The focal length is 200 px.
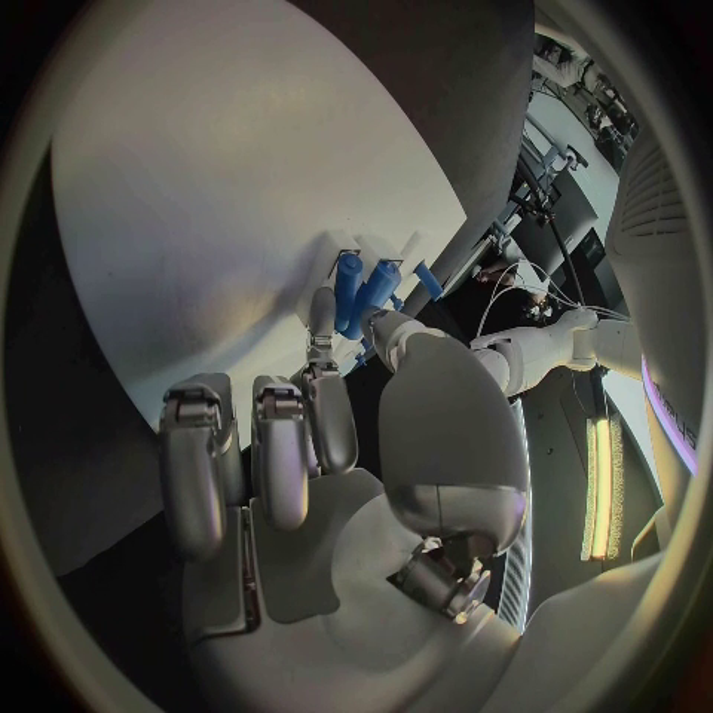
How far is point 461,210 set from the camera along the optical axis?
0.214 m

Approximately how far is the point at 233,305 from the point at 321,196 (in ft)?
0.194

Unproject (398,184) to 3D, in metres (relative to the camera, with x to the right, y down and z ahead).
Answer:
(0.030, -0.086, 0.107)

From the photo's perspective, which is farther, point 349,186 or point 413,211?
point 413,211

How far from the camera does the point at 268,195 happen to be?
63 mm

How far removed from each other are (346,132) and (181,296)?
85 mm

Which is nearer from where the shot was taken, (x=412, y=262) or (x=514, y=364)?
(x=412, y=262)

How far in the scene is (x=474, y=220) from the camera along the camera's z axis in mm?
319

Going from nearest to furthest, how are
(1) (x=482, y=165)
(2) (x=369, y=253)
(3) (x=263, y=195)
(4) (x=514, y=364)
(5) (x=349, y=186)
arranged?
(3) (x=263, y=195)
(5) (x=349, y=186)
(2) (x=369, y=253)
(1) (x=482, y=165)
(4) (x=514, y=364)

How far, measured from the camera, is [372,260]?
4.73 inches

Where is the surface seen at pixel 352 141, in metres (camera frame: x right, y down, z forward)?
(0.001, -0.073, 0.067)

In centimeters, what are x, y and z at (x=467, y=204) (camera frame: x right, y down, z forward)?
(16.3, -17.0, 22.3)

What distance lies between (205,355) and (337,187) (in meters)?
0.099

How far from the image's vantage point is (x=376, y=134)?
0.071m

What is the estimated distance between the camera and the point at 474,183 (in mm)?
189

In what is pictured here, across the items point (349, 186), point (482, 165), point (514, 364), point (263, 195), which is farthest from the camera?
point (514, 364)

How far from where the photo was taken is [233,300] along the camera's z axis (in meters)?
0.086

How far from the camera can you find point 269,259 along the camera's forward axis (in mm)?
86

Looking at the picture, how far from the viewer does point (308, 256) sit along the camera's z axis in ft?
0.338

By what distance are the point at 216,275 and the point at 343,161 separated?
0.222 ft

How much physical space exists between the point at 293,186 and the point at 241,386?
13.0 centimetres

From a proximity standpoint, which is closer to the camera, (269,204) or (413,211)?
(269,204)

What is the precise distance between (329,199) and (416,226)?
114mm
